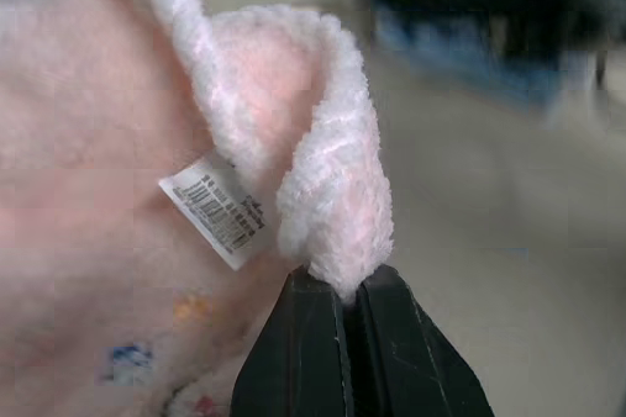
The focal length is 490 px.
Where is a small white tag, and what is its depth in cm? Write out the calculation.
Location: (214, 210)
Opposite edges: (187, 167), (260, 251)
Apparent size = sqrt((260 - 187)^2 + (251 - 167)^2) = 111 px
Real size ≈ 2.6 cm
Depth = focal length * real size / apparent size = 490 * 2.6 / 111 = 11.5 cm
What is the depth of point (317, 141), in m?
0.085
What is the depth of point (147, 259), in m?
0.128
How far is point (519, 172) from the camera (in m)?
0.332
